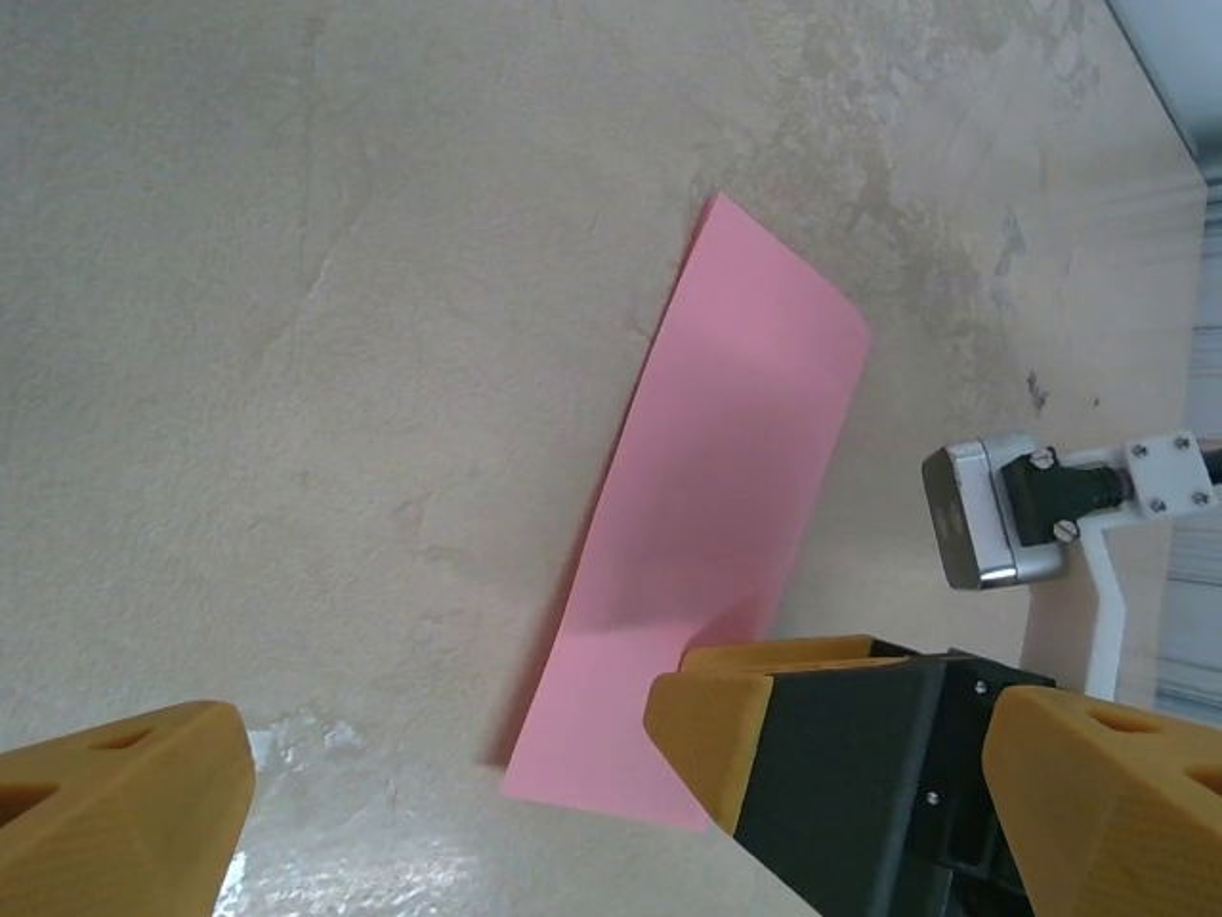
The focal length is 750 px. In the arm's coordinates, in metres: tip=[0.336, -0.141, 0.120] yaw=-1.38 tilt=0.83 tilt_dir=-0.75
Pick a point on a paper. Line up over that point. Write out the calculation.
Paper: pixel (736, 440)
Where the gripper would land: (313, 600)
Offset right in the picture ≈ 0.148 m
Offset up in the picture ≈ 0.039 m
Picture right, in the arm's axes = (cos(yaw), sin(yaw)) = (cos(-1.38), sin(-1.38)) = (0.190, -0.982)
Picture up, in the arm's axes = (-sin(yaw), cos(yaw)) = (0.982, 0.190)
Move = offset right × picture right + offset up × picture up = 0.148 × (0.190, -0.982) + 0.039 × (0.982, 0.190) = (0.066, -0.138) m
Goal = tip + move = (0.336, -0.141) + (0.066, -0.138) = (0.402, -0.279) m
Length of the move = √(0.066² + (-0.138)²) = 0.153 m
Already lined up (within 0.02 m)? 0.153 ≥ 0.02, so no
